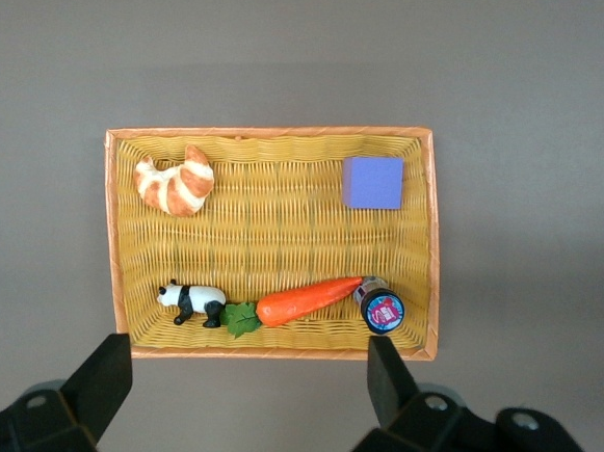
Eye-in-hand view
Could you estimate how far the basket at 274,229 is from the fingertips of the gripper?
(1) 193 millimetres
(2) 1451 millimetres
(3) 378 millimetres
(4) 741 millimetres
3
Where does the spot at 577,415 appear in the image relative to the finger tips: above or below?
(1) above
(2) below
2
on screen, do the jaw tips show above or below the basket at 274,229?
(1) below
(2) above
1
